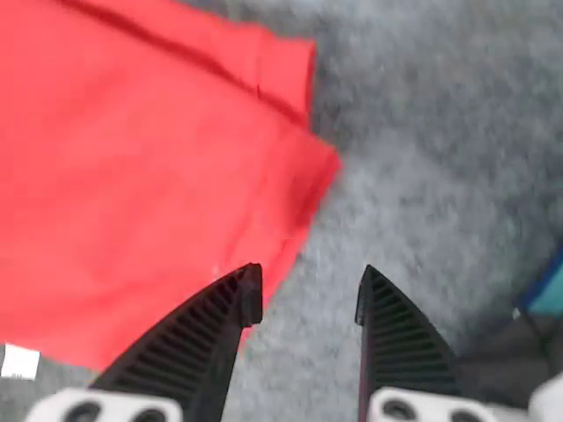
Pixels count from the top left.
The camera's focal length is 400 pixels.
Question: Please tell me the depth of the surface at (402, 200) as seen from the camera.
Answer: 18.2 cm

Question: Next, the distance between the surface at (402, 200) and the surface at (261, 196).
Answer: 6.5 cm

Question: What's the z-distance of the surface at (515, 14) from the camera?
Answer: 15.7 cm

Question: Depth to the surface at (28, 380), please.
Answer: 21.7 cm

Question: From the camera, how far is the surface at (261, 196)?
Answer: 18.2 cm

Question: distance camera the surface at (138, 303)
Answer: 20.1 cm

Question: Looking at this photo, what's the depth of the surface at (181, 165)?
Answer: 17.8 cm

